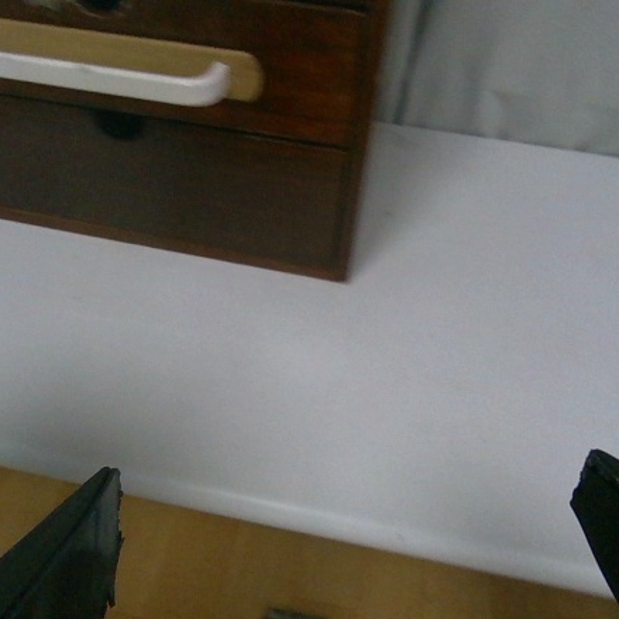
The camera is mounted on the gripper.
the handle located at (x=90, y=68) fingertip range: 12.4 inches
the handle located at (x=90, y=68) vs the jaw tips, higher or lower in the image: higher
